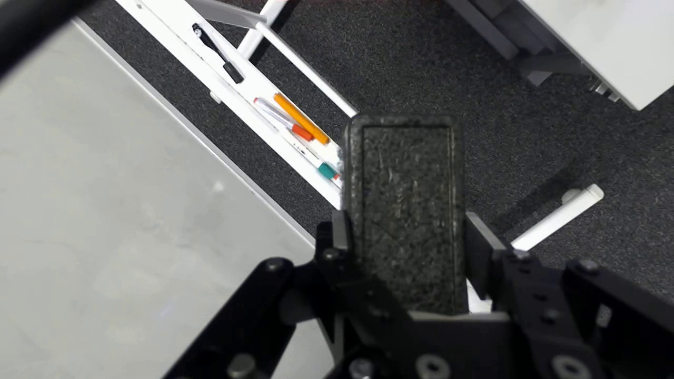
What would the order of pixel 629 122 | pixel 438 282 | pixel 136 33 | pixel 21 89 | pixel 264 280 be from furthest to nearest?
pixel 136 33 → pixel 629 122 → pixel 21 89 → pixel 438 282 → pixel 264 280

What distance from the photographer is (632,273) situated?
1367mm

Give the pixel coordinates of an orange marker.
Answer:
(300, 118)

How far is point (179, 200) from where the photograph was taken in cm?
41.7

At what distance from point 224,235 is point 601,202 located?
142.7 centimetres

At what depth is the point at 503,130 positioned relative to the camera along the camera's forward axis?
1.333m

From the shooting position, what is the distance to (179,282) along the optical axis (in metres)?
0.345

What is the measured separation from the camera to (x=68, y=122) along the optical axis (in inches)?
15.33

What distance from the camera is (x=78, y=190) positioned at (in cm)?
34.2

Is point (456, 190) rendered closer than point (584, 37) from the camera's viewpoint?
Yes

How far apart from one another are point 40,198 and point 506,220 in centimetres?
147.0

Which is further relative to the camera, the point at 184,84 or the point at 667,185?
the point at 184,84

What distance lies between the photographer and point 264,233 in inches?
18.68

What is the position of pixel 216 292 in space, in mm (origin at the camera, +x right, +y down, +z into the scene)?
(-116, 105, 364)

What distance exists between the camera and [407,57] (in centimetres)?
134.1

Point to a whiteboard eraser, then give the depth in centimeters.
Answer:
[405,173], 15.7 centimeters

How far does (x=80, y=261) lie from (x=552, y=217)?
139.7cm

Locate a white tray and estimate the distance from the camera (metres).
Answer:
[254,88], 0.714 metres

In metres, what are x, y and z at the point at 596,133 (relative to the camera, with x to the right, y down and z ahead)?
(0.924, -0.192, 1.256)

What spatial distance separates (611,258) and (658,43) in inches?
43.74
